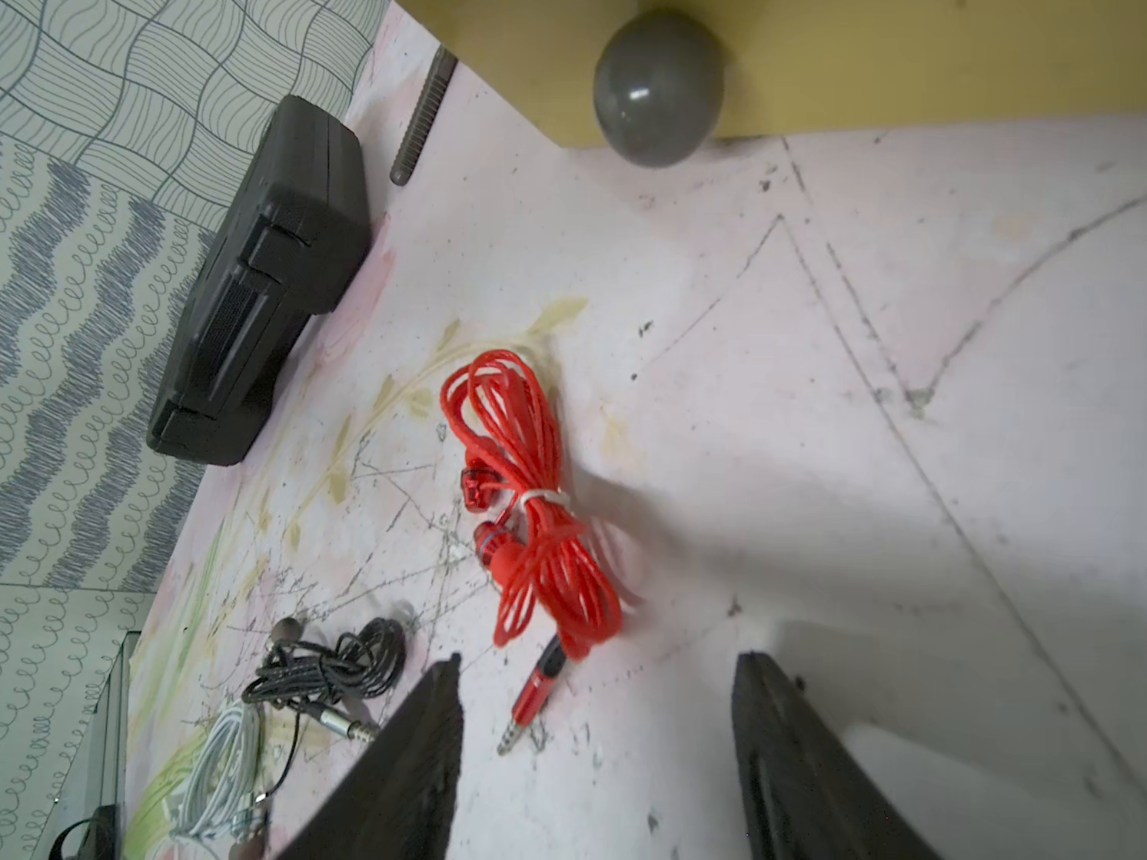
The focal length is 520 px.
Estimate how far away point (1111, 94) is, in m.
0.082
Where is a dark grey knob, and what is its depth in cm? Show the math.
Location: (660, 69)
Edges: (593, 88), (723, 88)
Span in the image = 723 - 593 = 130 px
Actual span ≈ 2.8 cm
Depth = focal length · actual span / span in the image = 520 · 2.8 / 130 = 11.2 cm
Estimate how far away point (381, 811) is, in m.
0.063
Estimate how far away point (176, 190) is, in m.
0.511
